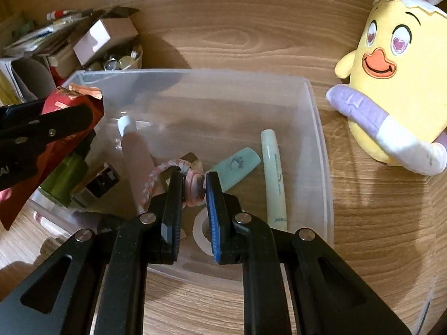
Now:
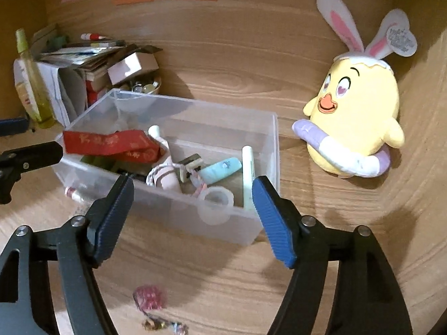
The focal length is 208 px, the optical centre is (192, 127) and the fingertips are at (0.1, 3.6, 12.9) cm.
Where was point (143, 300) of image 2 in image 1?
out of view
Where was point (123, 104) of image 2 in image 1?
[93, 88]
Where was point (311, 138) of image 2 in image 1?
[363, 118]
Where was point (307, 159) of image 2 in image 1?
[347, 140]
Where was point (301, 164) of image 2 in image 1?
[339, 147]
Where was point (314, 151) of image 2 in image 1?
[362, 133]
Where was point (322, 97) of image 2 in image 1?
[367, 53]
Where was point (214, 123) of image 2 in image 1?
[217, 97]
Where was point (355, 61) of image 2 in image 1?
[410, 4]
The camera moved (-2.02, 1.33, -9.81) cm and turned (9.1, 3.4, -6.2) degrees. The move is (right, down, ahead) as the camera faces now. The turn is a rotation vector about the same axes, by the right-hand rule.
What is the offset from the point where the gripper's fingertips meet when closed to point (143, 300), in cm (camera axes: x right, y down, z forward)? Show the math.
Match in image 1: out of view, so can't triangulate
Estimated depth ≈ 14.3 cm
Right of the camera ≈ -4.6 cm
Down from the camera ≈ 16.5 cm
Offset = (right, down, depth) - fingertips = (-4.6, 16.5, 14.3) - (0.1, 3.6, 12.9) = (-4.7, 12.9, 1.4) cm
Would the fingertips close on that exact spot? no
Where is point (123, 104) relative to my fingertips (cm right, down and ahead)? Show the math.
Match in image 1: (93, 88)
Lens distortion: too large to triangulate
Estimated depth ≈ 33.2 cm
Right of the camera ≈ -11.4 cm
Down from the camera ≈ -3.9 cm
Offset = (right, down, depth) - fingertips = (-11.4, -3.9, 33.2) - (0.1, 3.6, 12.9) = (-11.5, -7.5, 20.3) cm
Would the fingertips close on that exact spot? no
